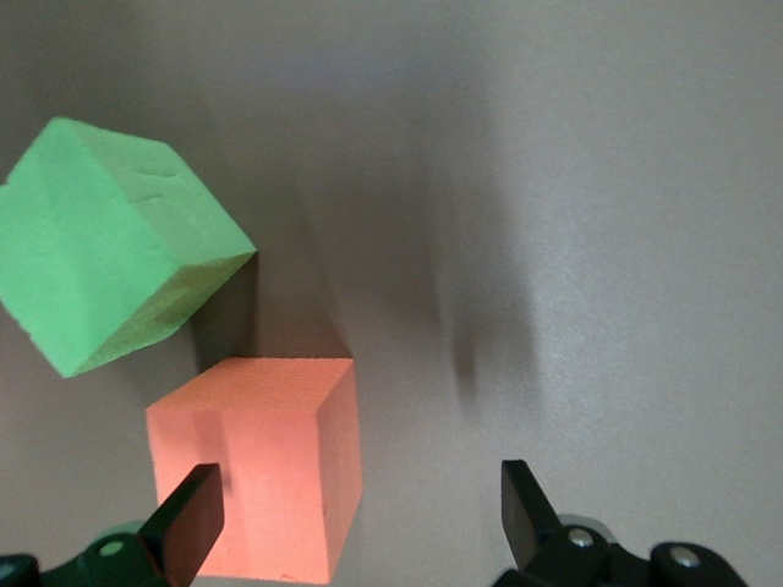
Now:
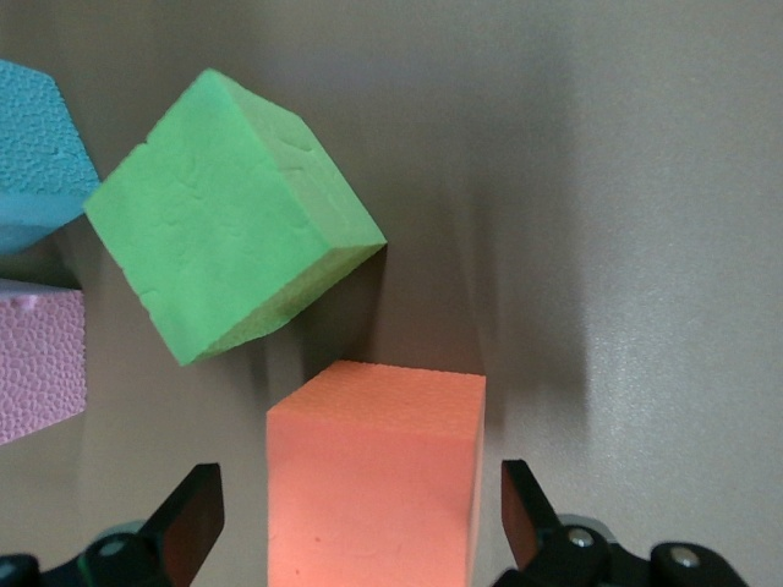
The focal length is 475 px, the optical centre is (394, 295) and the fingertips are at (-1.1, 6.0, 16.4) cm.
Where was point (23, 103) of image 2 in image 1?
out of view
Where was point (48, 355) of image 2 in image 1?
out of view
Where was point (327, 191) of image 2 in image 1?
[188, 212]
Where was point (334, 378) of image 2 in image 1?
[217, 374]
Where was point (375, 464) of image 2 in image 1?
[241, 442]
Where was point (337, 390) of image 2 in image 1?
[215, 384]
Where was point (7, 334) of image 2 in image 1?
out of view
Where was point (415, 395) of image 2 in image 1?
[282, 381]
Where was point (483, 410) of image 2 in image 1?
[350, 387]
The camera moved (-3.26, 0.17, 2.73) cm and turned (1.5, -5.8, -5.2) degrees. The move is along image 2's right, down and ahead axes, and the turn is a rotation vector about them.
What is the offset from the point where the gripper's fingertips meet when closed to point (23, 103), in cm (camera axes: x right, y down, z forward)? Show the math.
In image 1: out of view, so can't triangulate
Estimated depth: about 18.5 cm
Right of the camera: about -14.6 cm
Down from the camera: about -7.6 cm
Offset = (right, down, depth) - fingertips = (-14.6, -7.6, 18.5) - (-1.1, 6.0, 16.4) = (-13.5, -13.6, 2.1) cm
Is that point where the fingertips would close? no
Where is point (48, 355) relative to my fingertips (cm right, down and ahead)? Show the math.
In image 1: out of view, so can't triangulate
Estimated depth: about 20.2 cm
Right of the camera: about -14.9 cm
Down from the camera: about 2.6 cm
Offset = (right, down, depth) - fingertips = (-14.9, 2.6, 20.2) - (-1.1, 6.0, 16.4) = (-13.8, -3.4, 3.8) cm
Is that point where the fingertips would close? no
